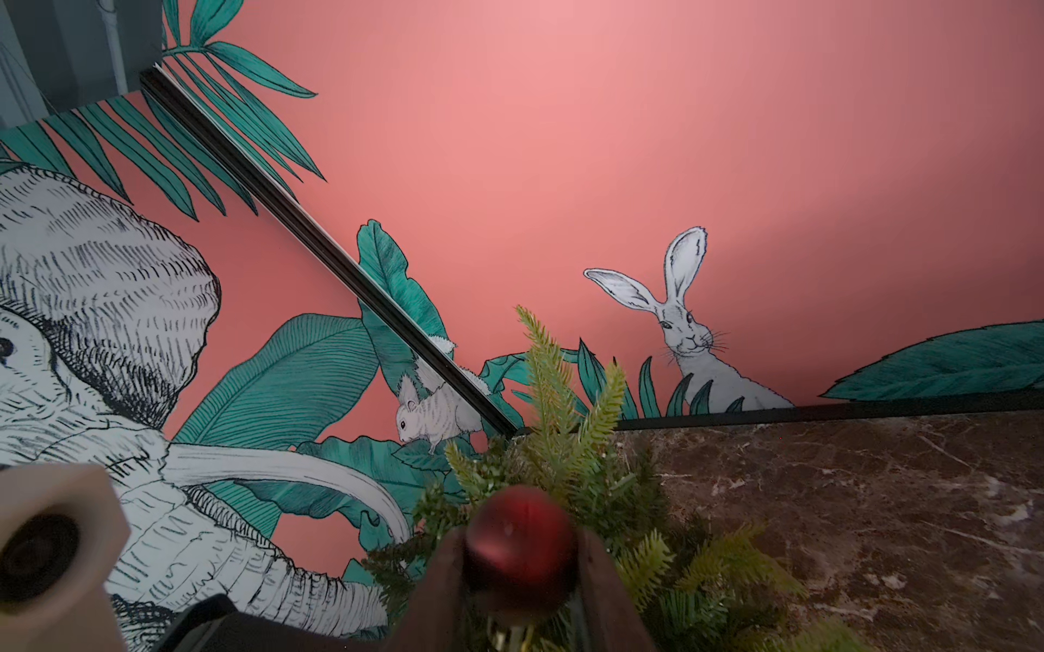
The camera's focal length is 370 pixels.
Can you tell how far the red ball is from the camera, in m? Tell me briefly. Estimated at 0.079 m.
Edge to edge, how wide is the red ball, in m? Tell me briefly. About 0.025 m.
